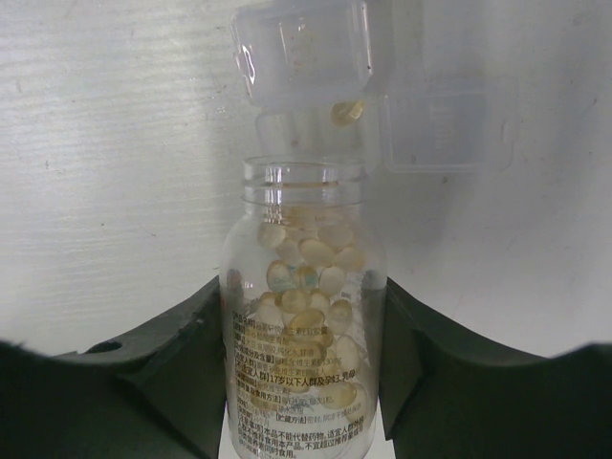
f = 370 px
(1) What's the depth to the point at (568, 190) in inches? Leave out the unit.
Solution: 6.0
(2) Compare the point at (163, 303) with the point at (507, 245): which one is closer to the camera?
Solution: point at (507, 245)
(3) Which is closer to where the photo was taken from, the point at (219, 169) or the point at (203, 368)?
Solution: point at (203, 368)
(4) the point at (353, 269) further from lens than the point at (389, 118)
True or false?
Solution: false
